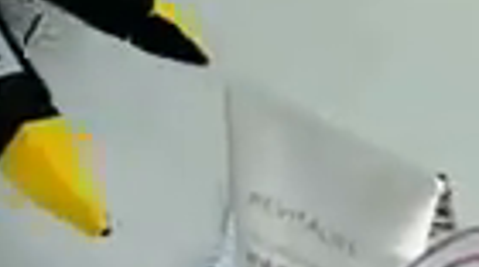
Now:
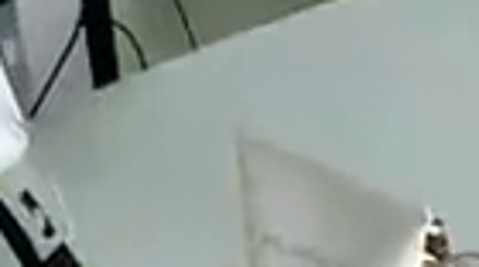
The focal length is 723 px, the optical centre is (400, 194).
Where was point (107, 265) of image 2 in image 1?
hidden
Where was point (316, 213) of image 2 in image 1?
[310, 175]
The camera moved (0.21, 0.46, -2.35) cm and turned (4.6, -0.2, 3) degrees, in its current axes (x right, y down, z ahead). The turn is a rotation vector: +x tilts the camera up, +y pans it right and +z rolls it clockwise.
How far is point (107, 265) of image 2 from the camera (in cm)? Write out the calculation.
In image 1: hidden, so can't triangulate
Depth by eye ≈ 41.8 cm
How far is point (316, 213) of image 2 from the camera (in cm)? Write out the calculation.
In image 1: (310, 175)
Lens distortion: small
Without the rotation = (310, 175) rotated by (-4.6, 0.2, -3) degrees = (313, 238)
Parallax in y = 238 − 213 = 25 px
Pixels from centre = 238 − 194 = 44 px
Depth = (focal length × move down − pixels from centre × move ahead) / parallax = (723 × 0.46 − 44 × (-2.35)) / 25 = (332.58 − (-103.4)) / 25 = 435.98 / 25 = 17.4 cm
